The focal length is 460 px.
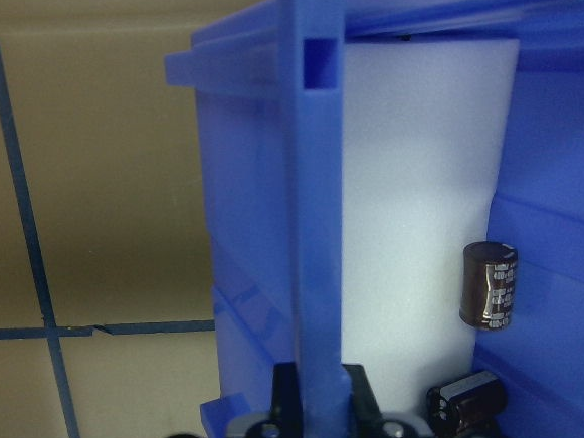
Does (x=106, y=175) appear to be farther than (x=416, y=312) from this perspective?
Yes

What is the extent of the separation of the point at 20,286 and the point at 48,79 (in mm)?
169

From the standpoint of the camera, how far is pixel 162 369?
402 millimetres

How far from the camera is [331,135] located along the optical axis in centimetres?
9.6

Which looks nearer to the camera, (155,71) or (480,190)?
(480,190)

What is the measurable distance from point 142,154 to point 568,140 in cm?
27.8

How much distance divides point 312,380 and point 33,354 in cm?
36.8

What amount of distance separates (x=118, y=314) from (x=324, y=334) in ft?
1.049

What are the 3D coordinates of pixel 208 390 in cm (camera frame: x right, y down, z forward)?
(-7.4, 15.2, 40.8)

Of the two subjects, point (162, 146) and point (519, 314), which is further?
point (162, 146)

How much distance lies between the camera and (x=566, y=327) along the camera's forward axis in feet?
0.744

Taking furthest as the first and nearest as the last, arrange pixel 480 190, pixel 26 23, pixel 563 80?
pixel 26 23, pixel 480 190, pixel 563 80

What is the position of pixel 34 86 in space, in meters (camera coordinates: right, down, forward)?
(-0.188, -0.096, 0.338)

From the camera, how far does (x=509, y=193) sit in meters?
0.243

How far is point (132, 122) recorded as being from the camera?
0.346 m

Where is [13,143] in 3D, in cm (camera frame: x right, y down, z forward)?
(-21.0, -5.7, 34.8)

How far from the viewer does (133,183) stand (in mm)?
358

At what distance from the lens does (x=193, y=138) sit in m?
0.351

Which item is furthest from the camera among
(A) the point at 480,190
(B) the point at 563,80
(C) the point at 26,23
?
(C) the point at 26,23

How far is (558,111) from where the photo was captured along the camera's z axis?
213 millimetres

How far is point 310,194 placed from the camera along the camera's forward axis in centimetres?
9.8

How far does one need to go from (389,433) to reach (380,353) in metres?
0.139

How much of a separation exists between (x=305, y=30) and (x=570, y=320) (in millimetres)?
207
